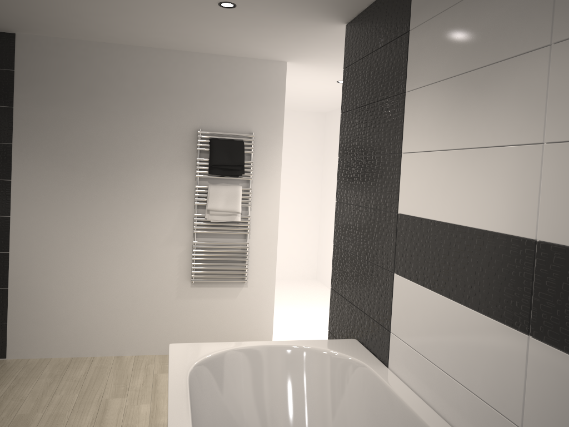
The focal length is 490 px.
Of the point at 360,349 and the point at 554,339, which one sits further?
the point at 360,349

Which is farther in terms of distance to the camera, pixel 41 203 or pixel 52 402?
pixel 41 203

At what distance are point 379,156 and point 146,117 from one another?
222 cm

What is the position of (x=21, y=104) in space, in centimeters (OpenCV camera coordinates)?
(-202, -71, 379)

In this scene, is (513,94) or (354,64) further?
(354,64)

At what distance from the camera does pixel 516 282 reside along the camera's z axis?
150cm

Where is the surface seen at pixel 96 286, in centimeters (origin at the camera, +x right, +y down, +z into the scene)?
(-152, 72, 398)

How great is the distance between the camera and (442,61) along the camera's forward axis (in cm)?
197

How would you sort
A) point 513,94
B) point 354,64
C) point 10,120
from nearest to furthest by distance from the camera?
point 513,94, point 354,64, point 10,120

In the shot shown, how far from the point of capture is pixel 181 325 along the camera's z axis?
4154 mm

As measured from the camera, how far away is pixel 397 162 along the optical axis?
2.33 m

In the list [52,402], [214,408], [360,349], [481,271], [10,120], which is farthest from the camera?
[10,120]

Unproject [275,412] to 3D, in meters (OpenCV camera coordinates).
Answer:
(-0.04, 1.06, 2.42)

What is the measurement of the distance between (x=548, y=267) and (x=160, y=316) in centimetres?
336

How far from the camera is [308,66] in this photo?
173 inches

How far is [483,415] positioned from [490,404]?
59 millimetres

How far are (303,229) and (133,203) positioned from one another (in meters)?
3.80

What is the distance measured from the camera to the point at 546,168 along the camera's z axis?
4.58 ft

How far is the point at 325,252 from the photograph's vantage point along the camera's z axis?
716 cm

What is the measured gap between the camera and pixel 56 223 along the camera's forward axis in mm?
3887

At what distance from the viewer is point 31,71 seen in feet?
12.4

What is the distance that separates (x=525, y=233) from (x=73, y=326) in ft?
11.8

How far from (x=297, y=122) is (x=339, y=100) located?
4.21 feet
